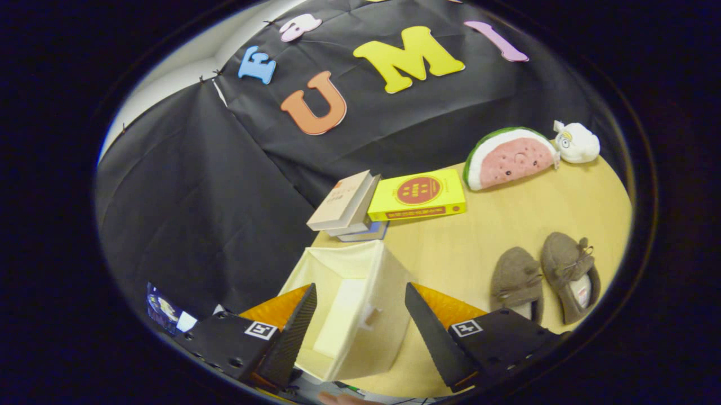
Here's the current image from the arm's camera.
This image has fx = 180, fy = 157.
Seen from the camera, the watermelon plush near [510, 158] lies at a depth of 33.8 cm.
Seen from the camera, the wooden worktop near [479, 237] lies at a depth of 34.7 cm.
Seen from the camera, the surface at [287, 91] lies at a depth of 67.5 cm.
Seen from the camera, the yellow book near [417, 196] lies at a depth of 49.3 cm.
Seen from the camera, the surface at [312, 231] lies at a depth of 106.2 cm.
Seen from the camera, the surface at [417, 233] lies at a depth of 46.6 cm.
